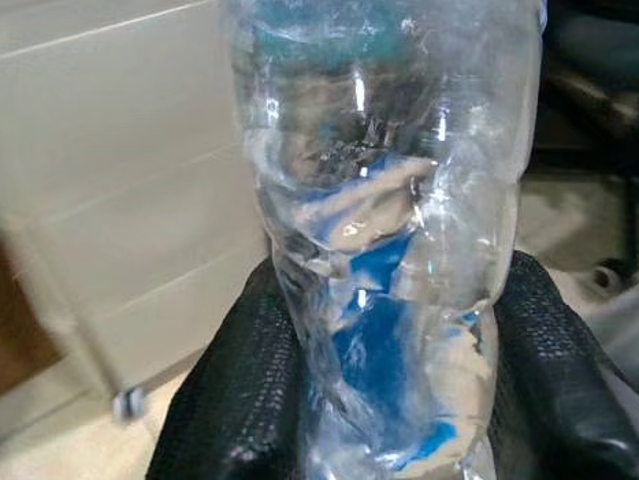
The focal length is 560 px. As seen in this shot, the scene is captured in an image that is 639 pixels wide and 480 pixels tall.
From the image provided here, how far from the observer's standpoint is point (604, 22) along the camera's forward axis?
868 mm

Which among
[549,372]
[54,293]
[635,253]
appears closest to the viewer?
[549,372]

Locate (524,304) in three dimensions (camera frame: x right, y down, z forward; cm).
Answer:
(2.5, 0.8, 6.8)

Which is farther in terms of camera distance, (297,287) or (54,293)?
(54,293)

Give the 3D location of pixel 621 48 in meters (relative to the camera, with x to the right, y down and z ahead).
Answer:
(0.470, -0.298, 0.836)

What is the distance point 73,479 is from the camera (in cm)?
81.5

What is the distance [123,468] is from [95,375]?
0.458 feet

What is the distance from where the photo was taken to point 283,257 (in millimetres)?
70

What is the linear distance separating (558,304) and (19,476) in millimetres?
938

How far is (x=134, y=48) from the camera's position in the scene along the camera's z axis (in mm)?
513

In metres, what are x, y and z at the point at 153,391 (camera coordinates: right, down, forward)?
(-0.257, 0.236, 0.886)

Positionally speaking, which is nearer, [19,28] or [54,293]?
[19,28]

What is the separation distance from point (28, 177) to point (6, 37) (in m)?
0.14

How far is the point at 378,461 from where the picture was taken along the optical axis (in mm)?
73

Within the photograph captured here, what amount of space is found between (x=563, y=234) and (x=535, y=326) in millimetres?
1055

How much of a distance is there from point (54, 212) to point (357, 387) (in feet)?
1.93

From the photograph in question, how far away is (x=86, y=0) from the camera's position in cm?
47.0

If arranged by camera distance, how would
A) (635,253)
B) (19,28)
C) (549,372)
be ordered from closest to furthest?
(549,372)
(19,28)
(635,253)

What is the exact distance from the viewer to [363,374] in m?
0.07

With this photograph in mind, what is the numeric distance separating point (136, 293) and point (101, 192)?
7.04 inches

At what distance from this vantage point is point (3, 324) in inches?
36.94

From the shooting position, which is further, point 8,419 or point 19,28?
point 8,419

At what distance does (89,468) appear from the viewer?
82.2 cm
